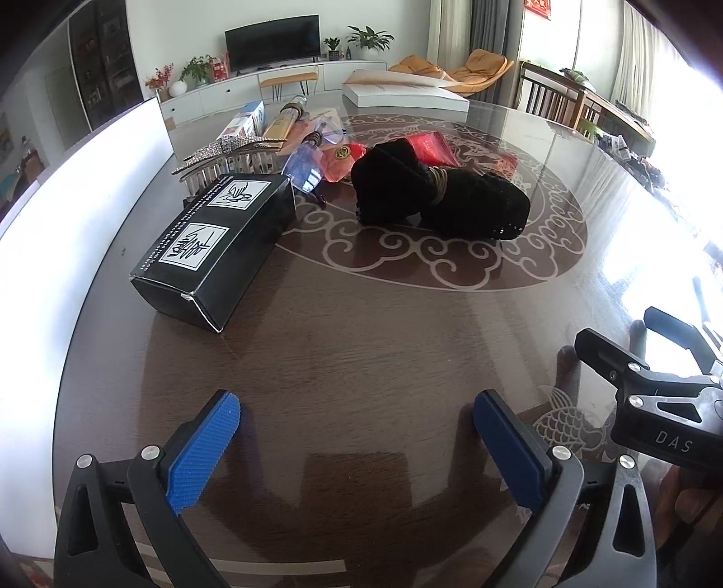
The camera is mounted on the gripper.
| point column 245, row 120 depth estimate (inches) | 8.8 |
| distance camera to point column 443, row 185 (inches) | 5.9 |
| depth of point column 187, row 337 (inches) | 5.3 |
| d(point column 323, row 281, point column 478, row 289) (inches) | 3.5 |
